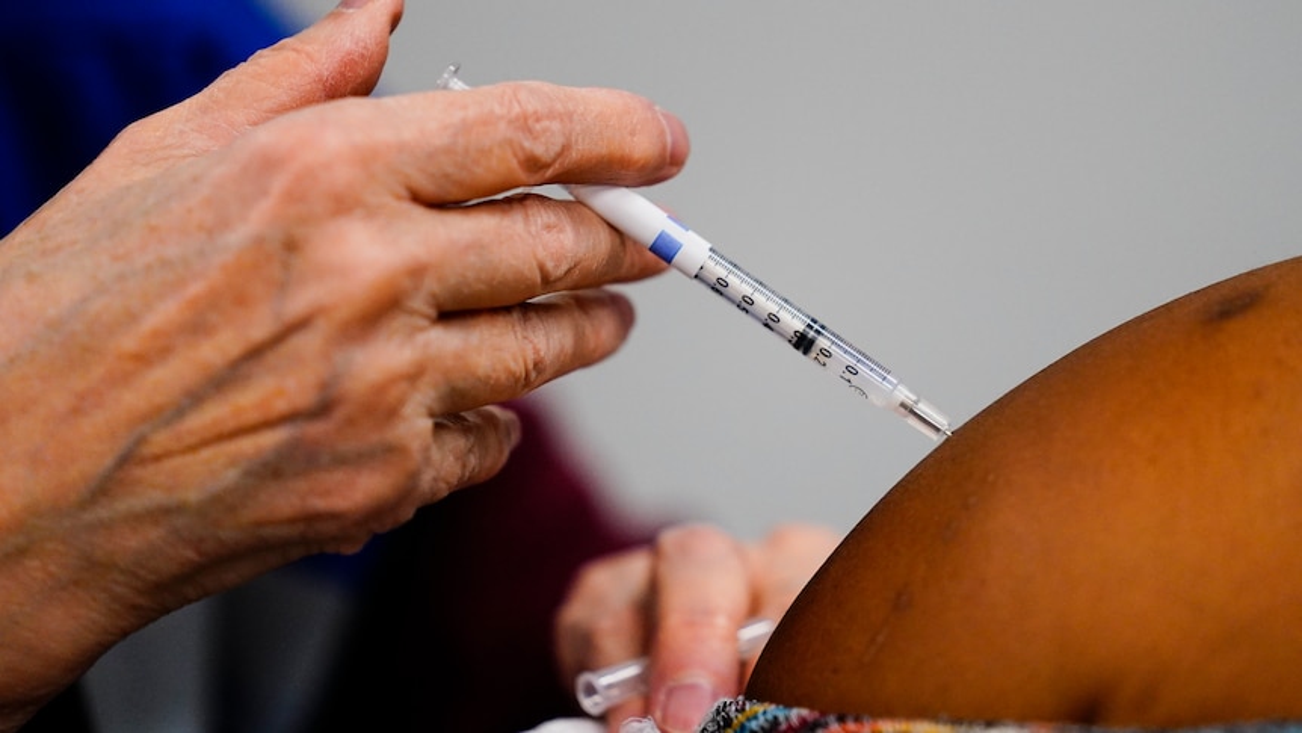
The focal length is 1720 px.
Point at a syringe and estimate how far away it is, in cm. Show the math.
Pixel: (748, 295)
Endpoints: (440, 77), (947, 431)
Span in pixels = √((947 − 440)² + (431 − 77)²) = 618 px
Real span ≈ 10.5 cm
Distance = focal length × real span / span in pixels = 1720 × 10.5 / 618 = 29.2 cm
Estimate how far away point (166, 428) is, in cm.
24.1
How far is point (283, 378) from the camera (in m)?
0.241
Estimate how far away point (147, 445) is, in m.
0.241
